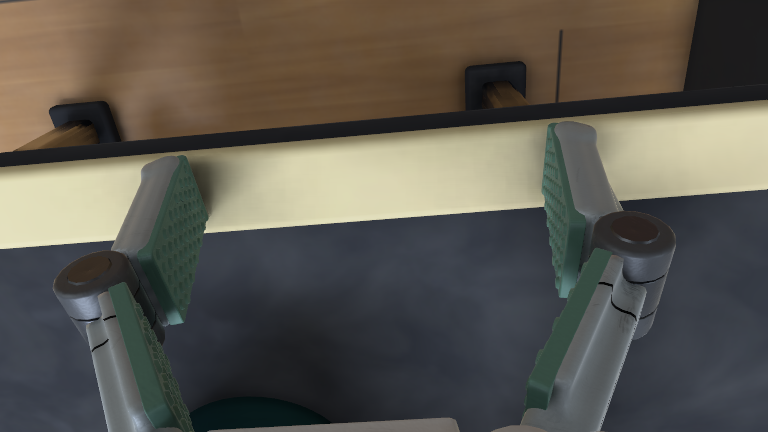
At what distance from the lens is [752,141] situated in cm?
15.7

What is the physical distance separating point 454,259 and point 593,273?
0.09m

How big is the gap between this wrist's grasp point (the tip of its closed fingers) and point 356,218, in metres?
0.02

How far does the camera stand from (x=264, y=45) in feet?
2.79

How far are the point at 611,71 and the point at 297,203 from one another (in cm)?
83.8

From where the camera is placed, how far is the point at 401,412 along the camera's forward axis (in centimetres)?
22.6

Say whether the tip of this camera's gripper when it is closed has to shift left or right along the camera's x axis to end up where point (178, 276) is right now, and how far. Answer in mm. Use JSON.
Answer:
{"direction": "left", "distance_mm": 48}

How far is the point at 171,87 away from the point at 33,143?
0.23 metres

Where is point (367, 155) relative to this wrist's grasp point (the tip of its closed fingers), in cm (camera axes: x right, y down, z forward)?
(0.0, -0.8, 0.3)

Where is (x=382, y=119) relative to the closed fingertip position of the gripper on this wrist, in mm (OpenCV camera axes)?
(5, -26, 35)

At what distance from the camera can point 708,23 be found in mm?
780

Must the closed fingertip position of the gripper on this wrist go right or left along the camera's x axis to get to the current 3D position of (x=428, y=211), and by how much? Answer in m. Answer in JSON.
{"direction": "right", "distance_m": 0.020}

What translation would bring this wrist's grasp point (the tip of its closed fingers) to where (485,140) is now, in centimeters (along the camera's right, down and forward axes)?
(3.7, -1.3, 0.1)

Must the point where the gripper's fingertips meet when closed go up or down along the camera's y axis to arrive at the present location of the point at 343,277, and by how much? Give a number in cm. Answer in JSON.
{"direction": "down", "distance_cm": 3.4}

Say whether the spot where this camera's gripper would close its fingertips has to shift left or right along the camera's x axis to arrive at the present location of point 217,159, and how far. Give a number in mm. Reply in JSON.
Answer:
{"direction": "left", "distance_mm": 48}

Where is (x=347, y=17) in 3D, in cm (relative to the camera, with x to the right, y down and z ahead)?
(-5.9, -32.1, 82.6)

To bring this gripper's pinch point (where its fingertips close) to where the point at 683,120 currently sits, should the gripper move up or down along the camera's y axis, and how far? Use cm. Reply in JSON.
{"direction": "up", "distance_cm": 1.8}

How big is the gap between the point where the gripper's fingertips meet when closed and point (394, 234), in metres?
0.03

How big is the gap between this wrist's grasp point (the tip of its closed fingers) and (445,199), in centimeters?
2.8

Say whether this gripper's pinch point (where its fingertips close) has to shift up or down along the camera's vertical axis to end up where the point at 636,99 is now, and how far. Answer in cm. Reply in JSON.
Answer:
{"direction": "up", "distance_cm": 3.2}
